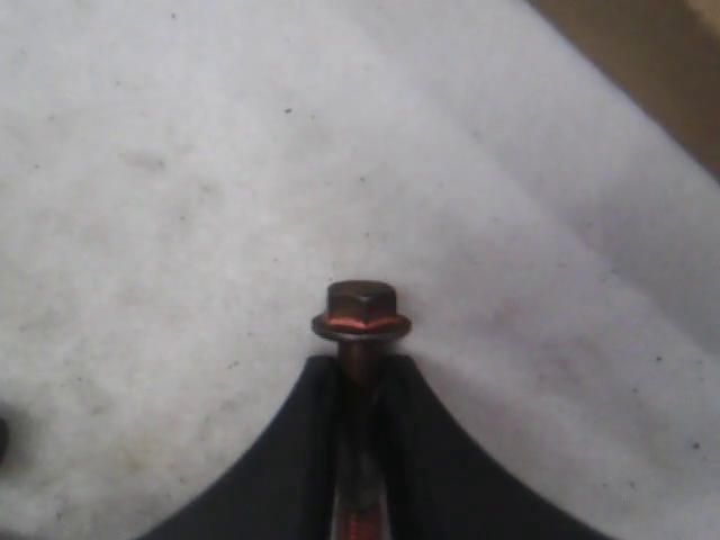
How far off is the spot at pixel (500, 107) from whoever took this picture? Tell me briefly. 11.2 centimeters from the camera.
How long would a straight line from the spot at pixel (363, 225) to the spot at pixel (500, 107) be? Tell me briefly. Best guess: 3.7 centimeters.
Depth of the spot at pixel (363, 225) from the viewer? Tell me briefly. Depth: 11.4 centimeters.
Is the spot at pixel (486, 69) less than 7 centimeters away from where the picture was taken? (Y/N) N
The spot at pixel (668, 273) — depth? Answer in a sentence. That's 11.5 centimeters.
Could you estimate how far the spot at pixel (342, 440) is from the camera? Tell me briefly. 10.8 centimeters, roughly.
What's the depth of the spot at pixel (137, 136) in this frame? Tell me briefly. Approximately 11.2 centimeters.
